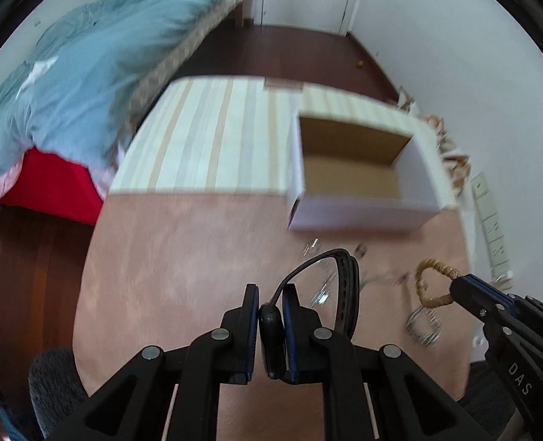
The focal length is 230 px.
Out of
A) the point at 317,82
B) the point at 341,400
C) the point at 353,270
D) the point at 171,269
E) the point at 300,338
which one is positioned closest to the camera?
the point at 341,400

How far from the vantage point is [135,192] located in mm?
267

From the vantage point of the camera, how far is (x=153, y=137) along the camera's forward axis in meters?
0.309

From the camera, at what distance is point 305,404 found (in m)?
0.182

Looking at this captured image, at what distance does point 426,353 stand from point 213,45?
2.006 meters

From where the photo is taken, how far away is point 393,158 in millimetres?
318

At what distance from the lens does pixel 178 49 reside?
465mm

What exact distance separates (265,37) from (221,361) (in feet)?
6.916

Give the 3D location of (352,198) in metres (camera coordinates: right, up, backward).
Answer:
(0.081, 0.023, -0.215)

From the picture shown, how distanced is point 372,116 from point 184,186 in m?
0.362

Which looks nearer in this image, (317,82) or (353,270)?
(353,270)

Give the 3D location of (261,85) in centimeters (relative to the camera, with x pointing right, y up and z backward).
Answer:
(-1.9, 26.3, -38.3)

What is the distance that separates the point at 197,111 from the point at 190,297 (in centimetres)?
29.6

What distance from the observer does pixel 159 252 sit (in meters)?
0.239

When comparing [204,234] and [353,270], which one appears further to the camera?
[204,234]

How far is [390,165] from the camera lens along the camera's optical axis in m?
0.324

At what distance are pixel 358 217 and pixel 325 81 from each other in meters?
1.276

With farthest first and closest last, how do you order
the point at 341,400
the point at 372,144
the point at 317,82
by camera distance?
the point at 317,82, the point at 372,144, the point at 341,400

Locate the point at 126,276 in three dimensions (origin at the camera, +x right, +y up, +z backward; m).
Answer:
(-0.171, -0.064, -0.222)

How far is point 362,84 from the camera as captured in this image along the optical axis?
122.7cm

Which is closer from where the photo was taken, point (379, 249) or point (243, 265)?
point (243, 265)

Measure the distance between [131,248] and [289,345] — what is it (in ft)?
0.794

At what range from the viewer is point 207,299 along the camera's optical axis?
22.3 cm
